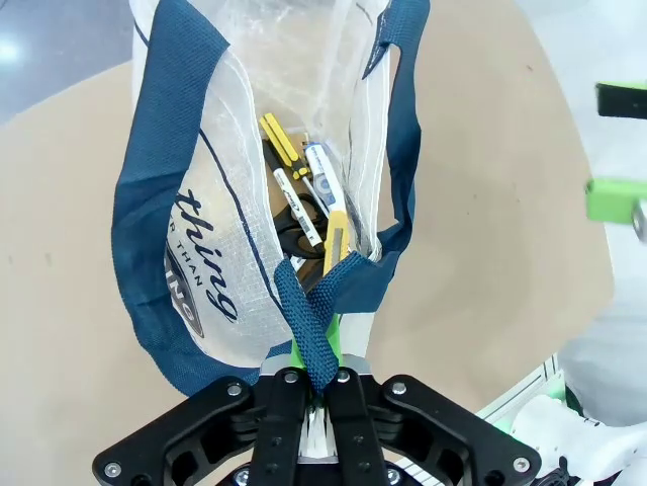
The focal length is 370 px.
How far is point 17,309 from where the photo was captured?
1.038 ft

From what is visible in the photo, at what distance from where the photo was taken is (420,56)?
44.1 centimetres

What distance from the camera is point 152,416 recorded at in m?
0.355

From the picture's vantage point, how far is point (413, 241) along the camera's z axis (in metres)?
0.431

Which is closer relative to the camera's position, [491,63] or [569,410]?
[491,63]

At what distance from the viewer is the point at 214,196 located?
0.137m

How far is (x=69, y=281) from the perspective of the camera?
336mm

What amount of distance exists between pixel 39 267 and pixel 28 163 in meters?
0.124

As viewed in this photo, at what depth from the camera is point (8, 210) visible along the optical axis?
0.315m

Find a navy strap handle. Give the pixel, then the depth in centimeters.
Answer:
(308, 329), 11.7 centimeters

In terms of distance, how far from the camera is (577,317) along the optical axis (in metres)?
0.507

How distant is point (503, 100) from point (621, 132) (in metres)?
0.290

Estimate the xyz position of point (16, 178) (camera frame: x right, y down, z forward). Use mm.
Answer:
(-363, -82, 317)

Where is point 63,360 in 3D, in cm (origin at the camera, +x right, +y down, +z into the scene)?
(-29.9, 12.9, 33.0)

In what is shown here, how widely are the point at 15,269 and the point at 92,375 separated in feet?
0.507

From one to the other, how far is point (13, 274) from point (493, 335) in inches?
24.45

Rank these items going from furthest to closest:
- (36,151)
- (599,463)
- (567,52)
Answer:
1. (567,52)
2. (599,463)
3. (36,151)

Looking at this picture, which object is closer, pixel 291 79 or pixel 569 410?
pixel 291 79
